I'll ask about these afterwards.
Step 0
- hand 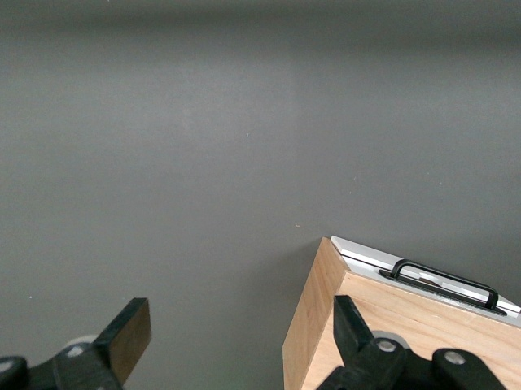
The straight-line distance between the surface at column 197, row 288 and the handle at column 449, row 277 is 47cm.
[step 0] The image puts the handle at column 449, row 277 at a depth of 48cm.
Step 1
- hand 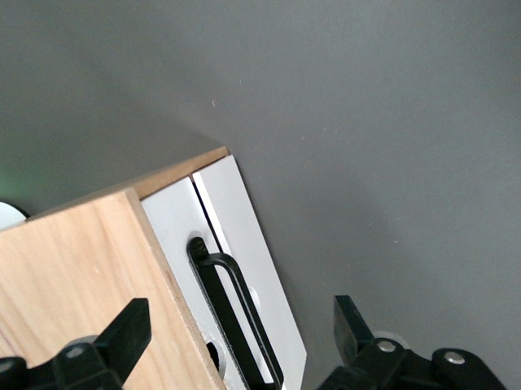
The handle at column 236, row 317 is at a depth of 31cm.
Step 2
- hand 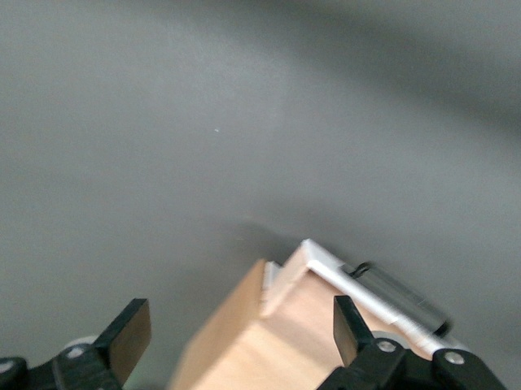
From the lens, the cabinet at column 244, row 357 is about 41cm away.
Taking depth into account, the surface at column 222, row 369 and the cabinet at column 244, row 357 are 4cm apart.
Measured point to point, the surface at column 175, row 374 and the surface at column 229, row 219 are 38cm apart.
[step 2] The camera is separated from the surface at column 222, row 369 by 42cm.
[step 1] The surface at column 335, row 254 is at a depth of 43cm.
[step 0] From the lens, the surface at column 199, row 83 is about 62cm away.
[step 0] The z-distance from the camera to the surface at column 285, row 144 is 62cm.
